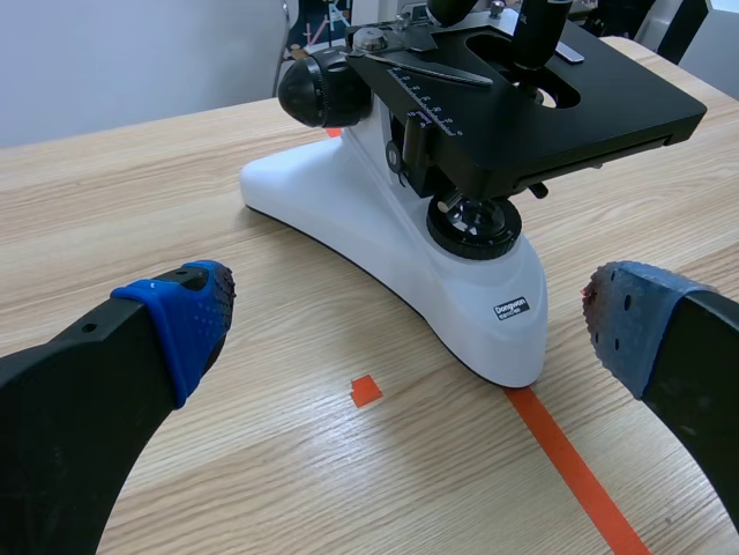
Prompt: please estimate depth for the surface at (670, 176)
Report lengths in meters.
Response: 0.496 meters

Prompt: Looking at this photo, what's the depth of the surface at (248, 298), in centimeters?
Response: 36.3 centimeters

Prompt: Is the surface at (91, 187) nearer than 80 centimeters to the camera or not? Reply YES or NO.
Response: YES

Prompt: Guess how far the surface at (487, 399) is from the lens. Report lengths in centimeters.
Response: 32.0 centimeters

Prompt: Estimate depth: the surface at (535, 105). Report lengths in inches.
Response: 8.5 inches

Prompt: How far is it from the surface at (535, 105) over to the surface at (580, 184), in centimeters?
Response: 29.7 centimeters

